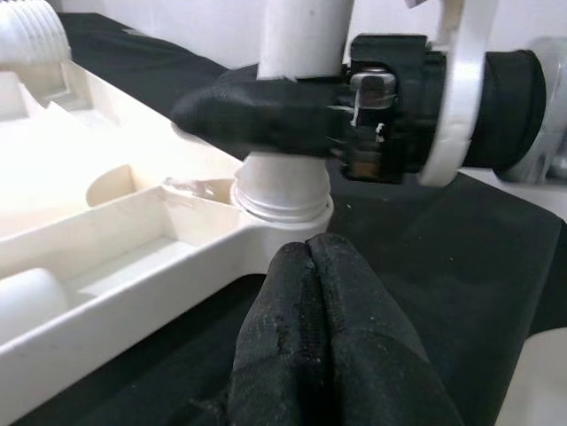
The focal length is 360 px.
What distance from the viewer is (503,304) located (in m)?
0.22

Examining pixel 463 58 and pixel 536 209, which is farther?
pixel 536 209

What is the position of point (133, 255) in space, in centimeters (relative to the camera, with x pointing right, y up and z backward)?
(-8.6, -2.2, -20.3)

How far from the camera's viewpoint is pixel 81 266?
7.23 inches

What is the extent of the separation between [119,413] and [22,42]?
1.061 feet

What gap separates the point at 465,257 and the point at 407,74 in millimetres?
179

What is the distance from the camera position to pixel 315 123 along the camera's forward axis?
128mm

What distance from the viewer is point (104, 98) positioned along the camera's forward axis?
1.090 feet

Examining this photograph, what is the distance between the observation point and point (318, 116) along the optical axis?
0.13 metres

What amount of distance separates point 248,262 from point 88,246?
0.265 ft

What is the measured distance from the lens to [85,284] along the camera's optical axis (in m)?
0.18

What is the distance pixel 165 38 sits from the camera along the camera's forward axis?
1.912 ft

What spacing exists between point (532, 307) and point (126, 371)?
0.24 meters

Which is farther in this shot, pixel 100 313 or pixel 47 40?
pixel 47 40

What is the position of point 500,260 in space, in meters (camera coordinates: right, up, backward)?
(0.154, -0.032, -0.260)

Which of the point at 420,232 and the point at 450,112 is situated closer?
the point at 450,112

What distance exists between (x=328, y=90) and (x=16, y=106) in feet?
1.01

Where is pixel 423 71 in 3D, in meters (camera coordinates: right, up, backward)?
(0.045, 0.048, -0.119)

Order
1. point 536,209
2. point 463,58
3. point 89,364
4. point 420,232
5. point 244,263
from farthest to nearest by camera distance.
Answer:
point 536,209, point 420,232, point 244,263, point 89,364, point 463,58

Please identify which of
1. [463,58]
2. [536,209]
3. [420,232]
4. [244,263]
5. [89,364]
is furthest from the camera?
[536,209]

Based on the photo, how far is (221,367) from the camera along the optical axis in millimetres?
160

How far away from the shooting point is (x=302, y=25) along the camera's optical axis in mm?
132

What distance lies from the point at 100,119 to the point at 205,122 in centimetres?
26.7
